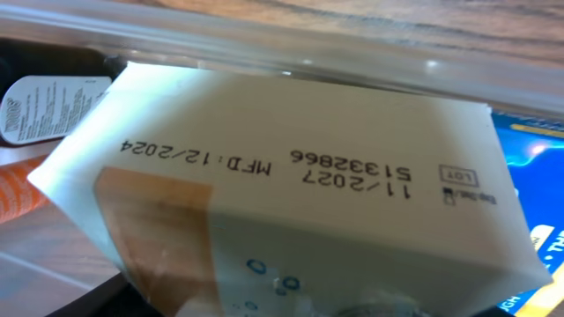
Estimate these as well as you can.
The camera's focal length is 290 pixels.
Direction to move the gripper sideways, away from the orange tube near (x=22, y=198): right.
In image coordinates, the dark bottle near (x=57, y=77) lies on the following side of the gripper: left.
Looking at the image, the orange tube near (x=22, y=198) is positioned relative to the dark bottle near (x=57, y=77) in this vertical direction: down.
